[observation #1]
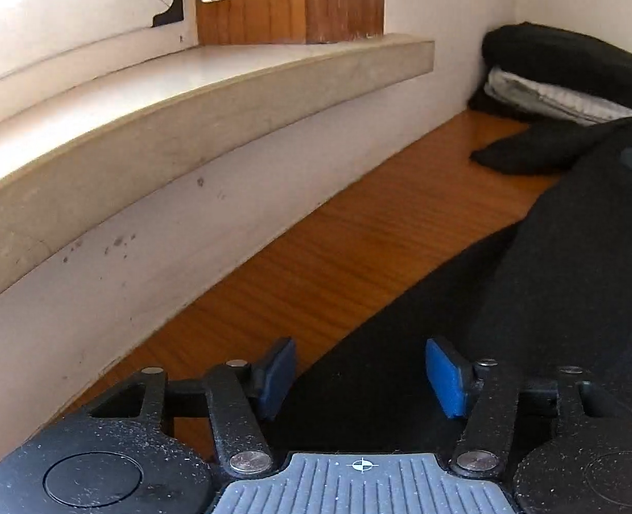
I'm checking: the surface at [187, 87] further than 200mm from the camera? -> No
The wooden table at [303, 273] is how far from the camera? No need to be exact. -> 219mm
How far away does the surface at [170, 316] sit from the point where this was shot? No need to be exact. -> 193mm
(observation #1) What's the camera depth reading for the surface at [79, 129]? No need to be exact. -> 95mm
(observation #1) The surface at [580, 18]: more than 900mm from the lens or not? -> No
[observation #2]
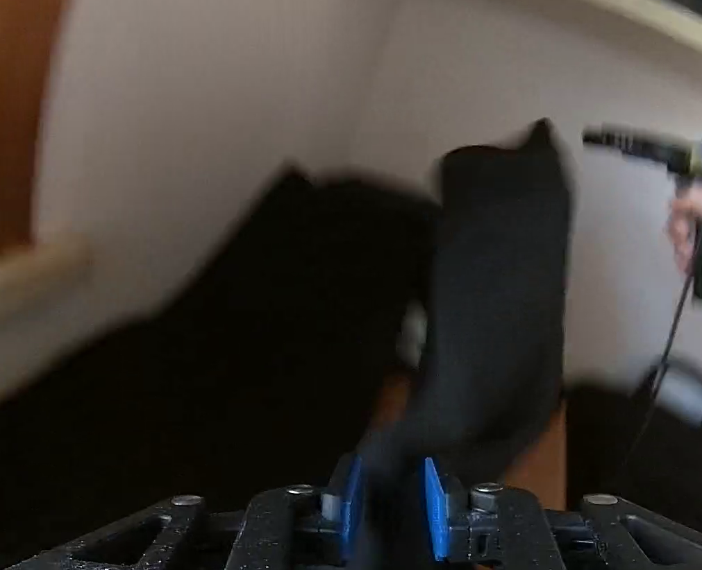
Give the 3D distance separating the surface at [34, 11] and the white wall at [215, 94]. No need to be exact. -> 233mm
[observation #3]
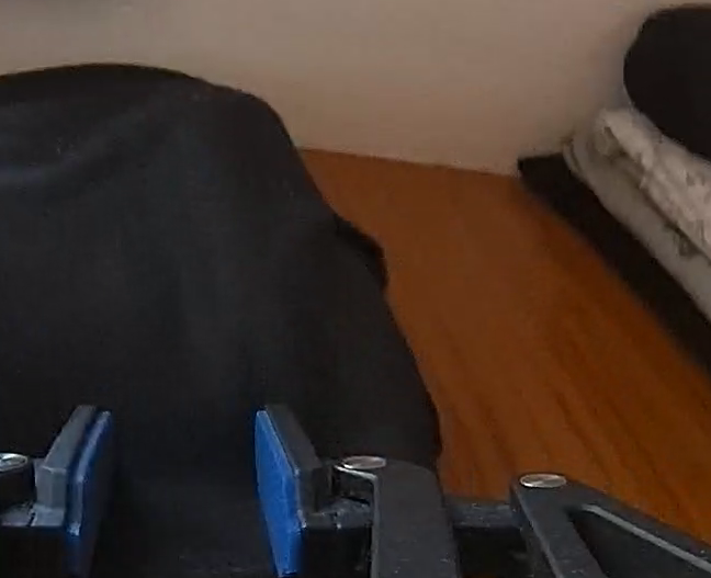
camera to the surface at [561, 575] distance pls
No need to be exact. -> 79mm
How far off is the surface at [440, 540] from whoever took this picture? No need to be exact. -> 88mm
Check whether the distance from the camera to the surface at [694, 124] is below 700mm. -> Yes
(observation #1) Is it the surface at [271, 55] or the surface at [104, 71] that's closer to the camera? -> The surface at [271, 55]
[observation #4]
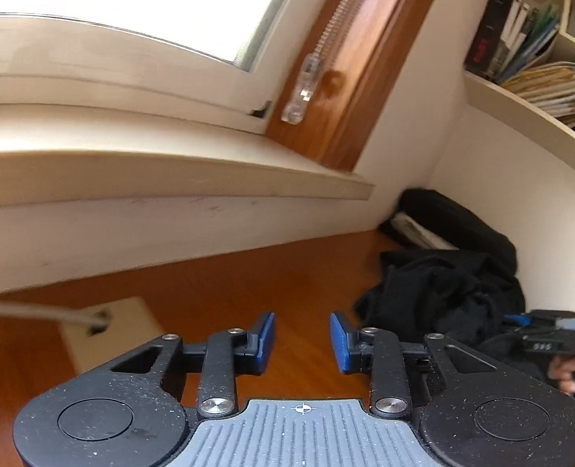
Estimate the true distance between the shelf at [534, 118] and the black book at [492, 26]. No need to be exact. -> 260mm
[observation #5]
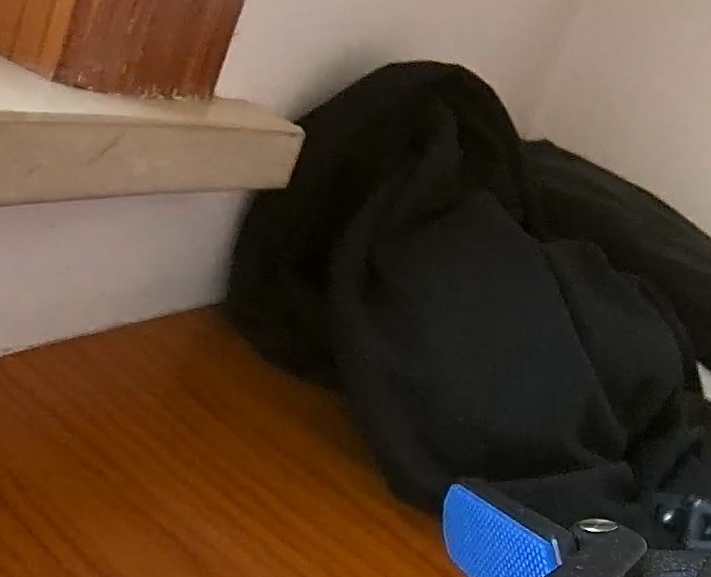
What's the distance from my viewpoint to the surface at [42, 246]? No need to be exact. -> 246mm
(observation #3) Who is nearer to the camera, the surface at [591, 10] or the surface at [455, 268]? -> The surface at [455, 268]
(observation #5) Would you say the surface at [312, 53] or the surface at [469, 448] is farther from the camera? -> The surface at [312, 53]
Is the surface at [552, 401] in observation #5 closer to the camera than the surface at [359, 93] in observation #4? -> Yes
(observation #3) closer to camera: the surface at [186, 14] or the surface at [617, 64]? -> The surface at [186, 14]
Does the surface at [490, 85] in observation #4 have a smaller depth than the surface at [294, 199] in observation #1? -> No
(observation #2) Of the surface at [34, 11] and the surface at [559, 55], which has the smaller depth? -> The surface at [34, 11]
